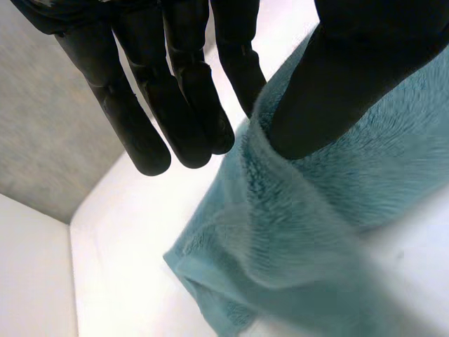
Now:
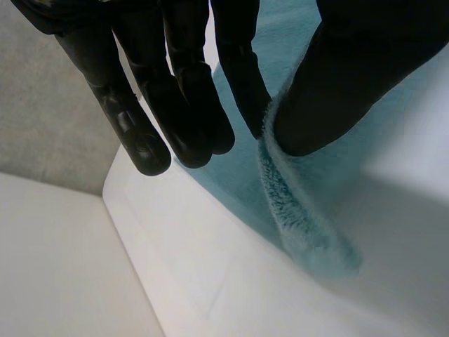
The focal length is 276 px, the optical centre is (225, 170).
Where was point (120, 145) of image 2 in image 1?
[106, 173]
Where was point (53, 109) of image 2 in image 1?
[45, 120]
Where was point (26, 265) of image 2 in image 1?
out of view
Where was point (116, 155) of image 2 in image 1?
[98, 183]
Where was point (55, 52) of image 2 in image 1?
[65, 63]
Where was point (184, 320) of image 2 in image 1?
out of view
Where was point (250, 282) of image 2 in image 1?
out of view
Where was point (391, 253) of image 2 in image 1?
out of view
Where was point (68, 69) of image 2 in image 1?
[74, 84]
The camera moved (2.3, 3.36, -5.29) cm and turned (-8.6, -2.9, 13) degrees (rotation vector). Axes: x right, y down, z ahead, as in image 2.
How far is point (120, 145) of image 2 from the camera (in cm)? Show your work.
Same point in image 1: (106, 173)
Lens distortion: small
With the camera's turn undone = (106, 173) rotated by (8.6, 2.9, -13) degrees = (121, 157)
Disparity in y = 157 - 145 = 12 px
Pixels from centre = 157 - 170 = -13 px
Depth = (focal length × move down - pixels from centre × move ahead) / disparity = (276 × 3.36 - (-13) × (-5.29)) / 12 = (927.36 - 68.77) / 12 = 858.59 / 12 = 71.5 cm
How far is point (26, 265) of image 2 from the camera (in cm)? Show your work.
Same point in image 1: out of view, so can't triangulate
Depth by eye ≈ 38.0 cm
